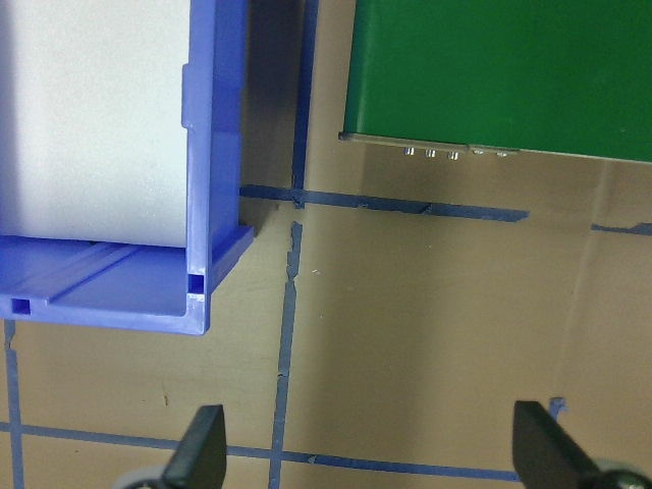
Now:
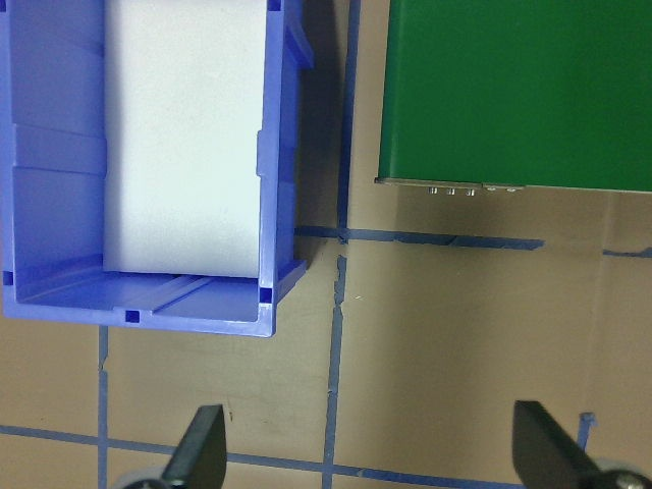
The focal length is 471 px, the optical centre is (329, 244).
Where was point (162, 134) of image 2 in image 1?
[67, 63]
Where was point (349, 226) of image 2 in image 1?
[307, 188]
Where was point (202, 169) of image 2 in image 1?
[121, 111]
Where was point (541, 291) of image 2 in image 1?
[520, 269]
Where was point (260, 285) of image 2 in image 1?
[188, 271]
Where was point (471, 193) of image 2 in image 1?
[454, 156]
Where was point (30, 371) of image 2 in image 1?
out of view
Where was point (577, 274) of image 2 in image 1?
[561, 251]
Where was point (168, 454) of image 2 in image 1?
[93, 442]
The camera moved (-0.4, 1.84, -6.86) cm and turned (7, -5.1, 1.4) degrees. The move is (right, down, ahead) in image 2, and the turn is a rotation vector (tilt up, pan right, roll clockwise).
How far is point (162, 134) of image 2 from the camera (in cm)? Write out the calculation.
Same point in image 1: (67, 63)
Lens distortion: small
With the camera's turn undone = (67, 63) rotated by (-7, 5.1, -1.4) degrees = (124, 138)
Shift in x = 124 - 162 = -38 px
Pixels from centre = 124 - 329 = -205 px
Depth = (focal length * move right - pixels from centre * move ahead) / shift = (471 * (-0.4) - (-205) * (-6.86)) / (-38) = (-188.4 - 1406.3) / (-38) = -1594.7 / (-38) = 42.0 cm
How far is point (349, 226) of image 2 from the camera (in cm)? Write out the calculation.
Same point in image 1: (307, 188)
Lens distortion: small
With the camera's turn undone = (307, 188) rotated by (-7, 5.1, -1.4) degrees = (348, 246)
Shift in y = 246 - 226 = 20 px
Pixels from centre = 246 - 244 = 2 px
Depth = (focal length * move down - pixels from centre * move ahead) / shift = (471 * 1.84 - 2 * (-6.86)) / 20 = (866.64 - (-13.72)) / 20 = 880.36 / 20 = 44.0 cm
